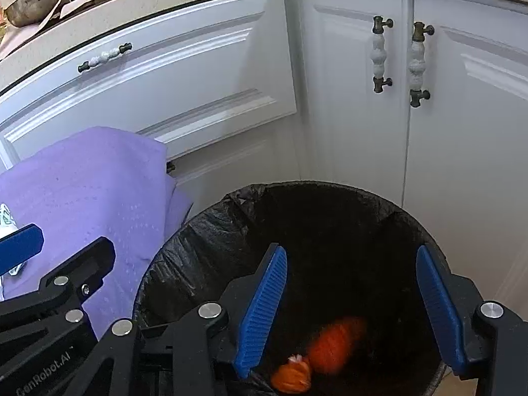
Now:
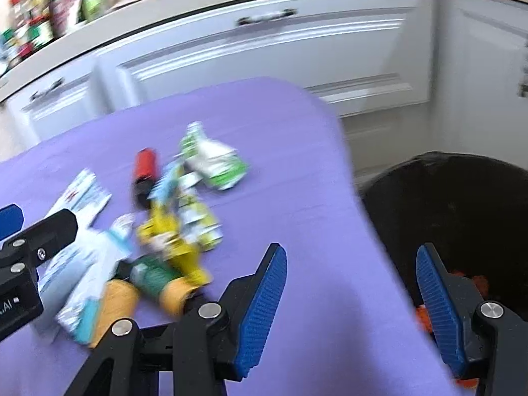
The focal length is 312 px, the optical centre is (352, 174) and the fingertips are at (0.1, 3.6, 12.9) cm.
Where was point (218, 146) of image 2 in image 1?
[12, 228]
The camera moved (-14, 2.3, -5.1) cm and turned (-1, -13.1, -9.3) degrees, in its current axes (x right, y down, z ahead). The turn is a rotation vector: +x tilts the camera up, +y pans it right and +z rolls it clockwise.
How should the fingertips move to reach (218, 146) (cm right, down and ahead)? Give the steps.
Same point in image 1: (12, 228)
Lens distortion: too large to triangulate
Estimated depth ≈ 24.1 cm
Right of the camera ≈ -11.1 cm
Down from the camera ≈ -2.3 cm
Offset = (right, down, depth) − fingertips = (-11.1, -2.3, 24.1) − (0.1, 3.6, 12.9) = (-11.2, -5.9, 11.2) cm
Is that point where the fingertips would close? no
